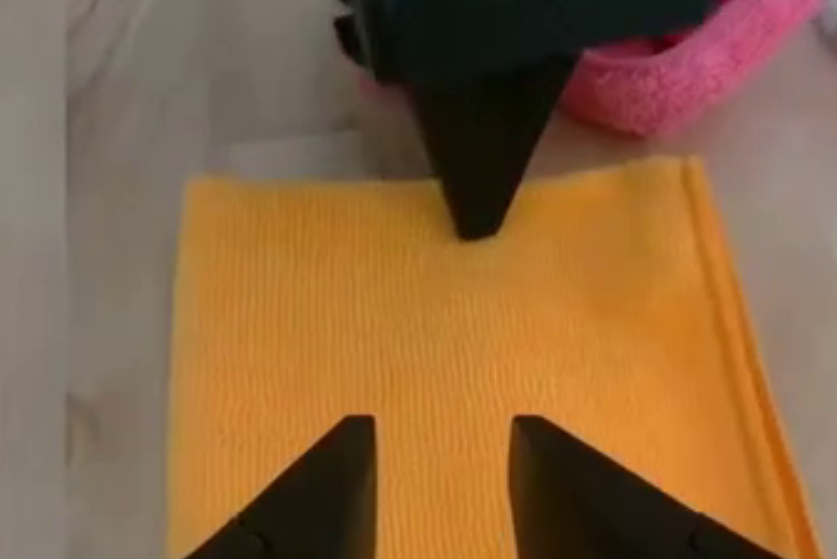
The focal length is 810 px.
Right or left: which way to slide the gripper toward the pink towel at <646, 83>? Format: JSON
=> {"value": "right"}
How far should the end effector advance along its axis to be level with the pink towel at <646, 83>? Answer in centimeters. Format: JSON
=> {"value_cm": 15.1}
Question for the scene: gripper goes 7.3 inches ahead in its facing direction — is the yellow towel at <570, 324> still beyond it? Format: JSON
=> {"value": false}
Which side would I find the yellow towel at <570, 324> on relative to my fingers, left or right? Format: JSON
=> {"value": "right"}
